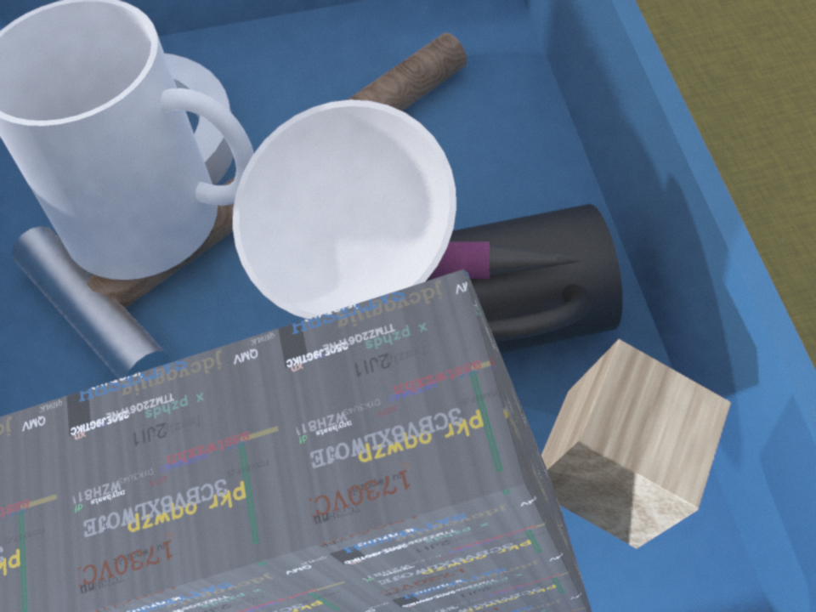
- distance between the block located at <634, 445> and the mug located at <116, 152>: 10.5 inches.
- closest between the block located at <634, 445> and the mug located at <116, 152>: The block.
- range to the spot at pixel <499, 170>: 24.5 inches.
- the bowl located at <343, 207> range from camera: 19.4 inches.
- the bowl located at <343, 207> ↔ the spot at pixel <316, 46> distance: 9.0 inches.
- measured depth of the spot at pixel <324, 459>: 9.7 inches.
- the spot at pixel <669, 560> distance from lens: 19.4 inches.
